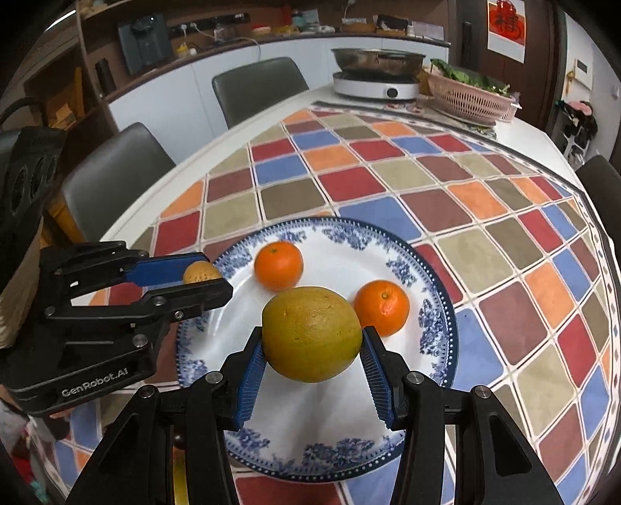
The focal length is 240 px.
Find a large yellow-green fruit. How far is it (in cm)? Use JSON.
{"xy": [311, 328], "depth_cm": 9.7}
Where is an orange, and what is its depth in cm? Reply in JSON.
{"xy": [380, 304], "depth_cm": 14.8}
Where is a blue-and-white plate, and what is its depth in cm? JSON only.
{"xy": [322, 432], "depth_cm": 12.8}
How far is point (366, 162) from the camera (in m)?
0.31
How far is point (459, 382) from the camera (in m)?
0.14
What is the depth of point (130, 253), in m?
0.13
